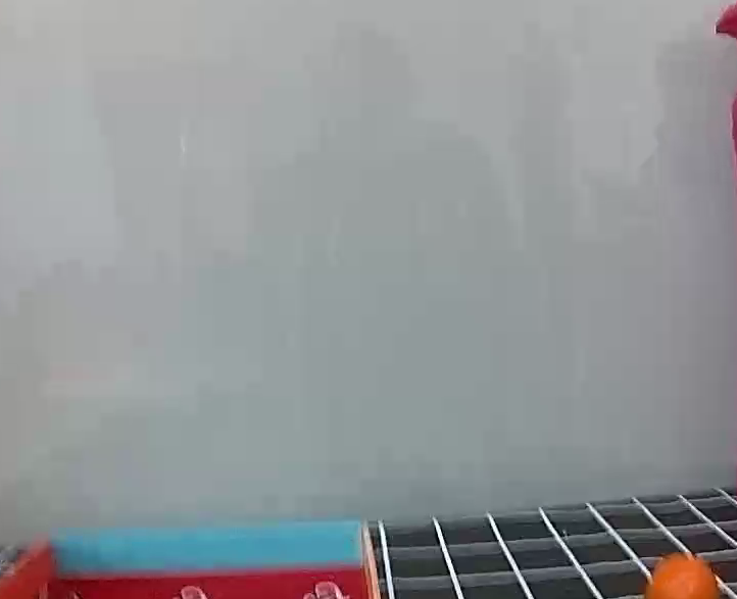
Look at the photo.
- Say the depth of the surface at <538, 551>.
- Close to 47.1 centimetres.
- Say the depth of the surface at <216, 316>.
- Close to 56.9 centimetres.
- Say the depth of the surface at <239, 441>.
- Close to 57.1 centimetres.
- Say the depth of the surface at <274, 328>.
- Close to 57.2 centimetres.
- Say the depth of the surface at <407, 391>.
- Close to 57.9 centimetres.
